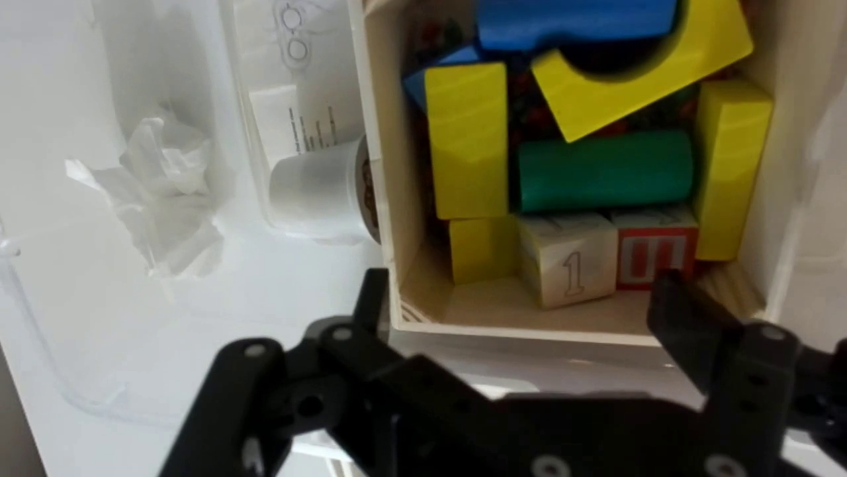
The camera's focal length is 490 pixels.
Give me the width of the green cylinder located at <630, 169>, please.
2.6 cm
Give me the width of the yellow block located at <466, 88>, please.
2.9 cm
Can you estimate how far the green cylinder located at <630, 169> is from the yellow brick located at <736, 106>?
3.7 cm
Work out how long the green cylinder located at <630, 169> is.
6.1 cm
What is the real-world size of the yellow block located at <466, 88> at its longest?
5.9 cm
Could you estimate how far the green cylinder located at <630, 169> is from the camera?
17.7 cm
